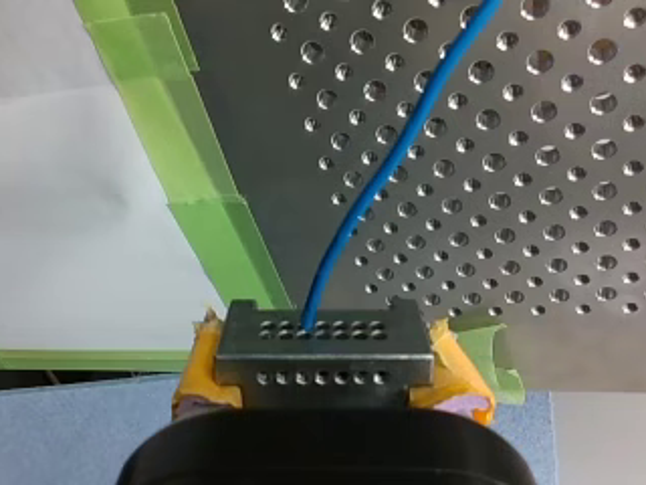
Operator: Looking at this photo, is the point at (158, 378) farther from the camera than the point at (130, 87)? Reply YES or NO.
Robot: YES
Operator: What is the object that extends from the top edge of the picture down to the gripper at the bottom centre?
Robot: A blue cable.
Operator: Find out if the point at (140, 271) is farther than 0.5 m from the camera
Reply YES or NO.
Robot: NO
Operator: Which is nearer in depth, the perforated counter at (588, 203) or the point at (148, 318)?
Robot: The perforated counter at (588, 203)
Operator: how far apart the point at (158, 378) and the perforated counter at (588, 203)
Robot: 0.33 m
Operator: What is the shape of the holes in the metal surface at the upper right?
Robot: The holes in the metal surface are round.
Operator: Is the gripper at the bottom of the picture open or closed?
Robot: It appears closed.
